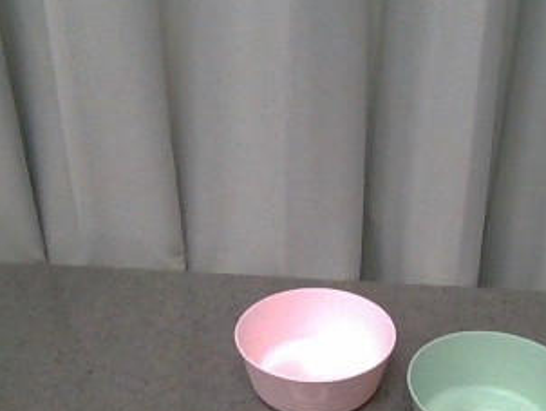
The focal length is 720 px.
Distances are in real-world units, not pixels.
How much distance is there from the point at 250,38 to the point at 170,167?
0.144 meters

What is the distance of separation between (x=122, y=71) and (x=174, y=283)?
0.657 ft

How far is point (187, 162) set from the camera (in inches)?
26.89

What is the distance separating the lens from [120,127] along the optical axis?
644 mm

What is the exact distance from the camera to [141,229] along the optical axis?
27.55 inches

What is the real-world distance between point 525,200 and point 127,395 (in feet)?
1.309

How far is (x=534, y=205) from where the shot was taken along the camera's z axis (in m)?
0.668

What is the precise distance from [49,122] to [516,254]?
45.4cm

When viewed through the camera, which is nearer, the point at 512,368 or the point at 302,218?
the point at 512,368

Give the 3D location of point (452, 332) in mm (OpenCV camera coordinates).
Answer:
(155, 109, 607)

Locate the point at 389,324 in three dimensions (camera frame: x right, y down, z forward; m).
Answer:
(0.088, 0.091, 0.536)

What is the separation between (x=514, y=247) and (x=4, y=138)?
0.484 m

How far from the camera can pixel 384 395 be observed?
528 mm

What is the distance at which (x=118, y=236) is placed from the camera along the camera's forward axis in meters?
0.706

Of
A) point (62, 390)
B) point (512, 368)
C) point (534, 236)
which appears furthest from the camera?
point (534, 236)

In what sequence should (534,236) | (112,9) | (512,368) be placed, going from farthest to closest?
(534,236) > (112,9) > (512,368)

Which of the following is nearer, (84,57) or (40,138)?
(84,57)

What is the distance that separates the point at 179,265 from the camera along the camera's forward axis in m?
0.724

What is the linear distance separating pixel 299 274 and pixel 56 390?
0.256 metres

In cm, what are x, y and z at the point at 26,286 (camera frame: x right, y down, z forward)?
(-23.4, 7.9, 69.0)

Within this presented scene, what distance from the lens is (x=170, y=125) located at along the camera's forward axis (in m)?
0.670

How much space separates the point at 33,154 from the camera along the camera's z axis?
0.691 meters

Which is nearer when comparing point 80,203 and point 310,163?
point 310,163
